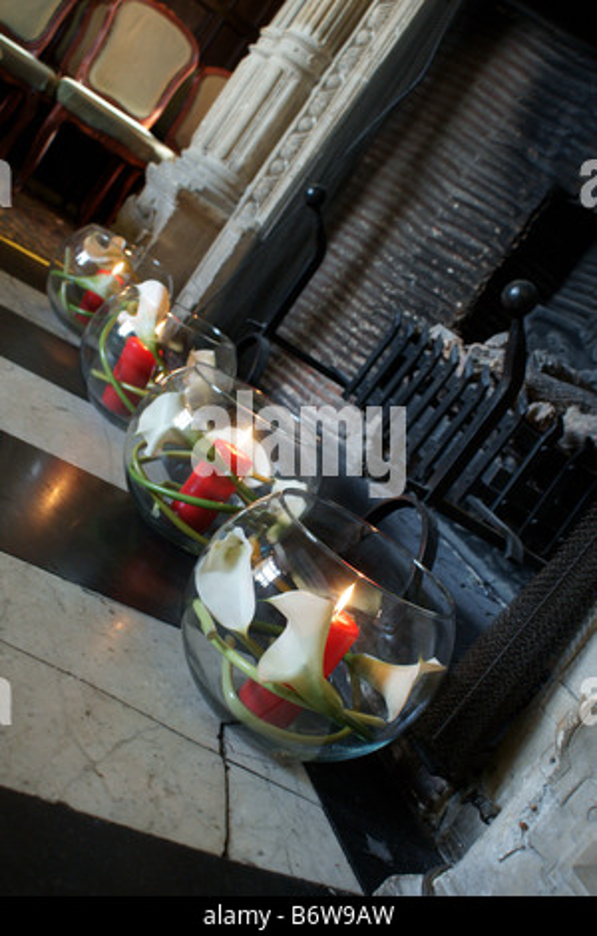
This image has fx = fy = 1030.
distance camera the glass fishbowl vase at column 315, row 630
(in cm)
approx. 87.9 centimetres
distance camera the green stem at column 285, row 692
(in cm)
approx. 90.9 centimetres
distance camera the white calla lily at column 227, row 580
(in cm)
approx. 95.5 centimetres
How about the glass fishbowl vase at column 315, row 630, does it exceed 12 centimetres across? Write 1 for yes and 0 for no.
1
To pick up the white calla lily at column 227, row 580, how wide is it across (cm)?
approx. 5.2 centimetres
